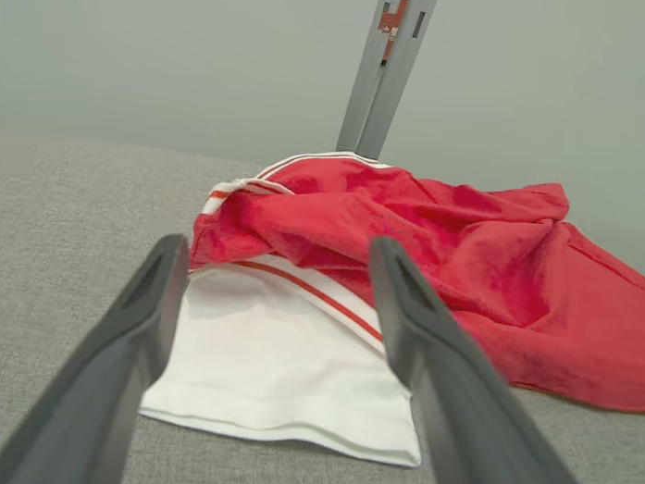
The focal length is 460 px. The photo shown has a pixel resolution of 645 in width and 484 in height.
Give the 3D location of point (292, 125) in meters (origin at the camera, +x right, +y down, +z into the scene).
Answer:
(-0.047, -0.185, 0.704)

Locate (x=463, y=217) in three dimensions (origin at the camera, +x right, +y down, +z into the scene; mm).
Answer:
(108, -20, 368)

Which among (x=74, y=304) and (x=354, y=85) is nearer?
(x=74, y=304)

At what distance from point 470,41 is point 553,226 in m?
0.415

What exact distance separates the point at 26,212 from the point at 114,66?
1.362ft

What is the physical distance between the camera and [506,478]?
6.2 cm

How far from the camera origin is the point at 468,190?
15.04 inches

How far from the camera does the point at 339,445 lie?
0.204 meters

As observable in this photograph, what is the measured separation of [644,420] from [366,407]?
167mm

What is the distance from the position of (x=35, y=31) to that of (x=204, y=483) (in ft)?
2.107

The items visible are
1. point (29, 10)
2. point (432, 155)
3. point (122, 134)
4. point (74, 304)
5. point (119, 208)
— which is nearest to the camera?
point (74, 304)

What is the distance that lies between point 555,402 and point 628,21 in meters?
0.677

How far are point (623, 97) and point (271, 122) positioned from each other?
0.567 metres

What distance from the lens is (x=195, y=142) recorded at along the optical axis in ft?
2.266

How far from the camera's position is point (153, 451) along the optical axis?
0.593 ft

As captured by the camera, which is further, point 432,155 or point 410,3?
point 432,155

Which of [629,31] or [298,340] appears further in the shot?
[629,31]

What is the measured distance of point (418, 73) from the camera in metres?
0.690

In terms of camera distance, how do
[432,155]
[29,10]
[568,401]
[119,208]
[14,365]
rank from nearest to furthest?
[14,365] → [568,401] → [119,208] → [29,10] → [432,155]

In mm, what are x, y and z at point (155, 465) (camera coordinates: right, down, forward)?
(-67, 90, 177)

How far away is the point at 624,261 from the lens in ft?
1.441

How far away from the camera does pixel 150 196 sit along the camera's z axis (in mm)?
324

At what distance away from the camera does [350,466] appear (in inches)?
7.94
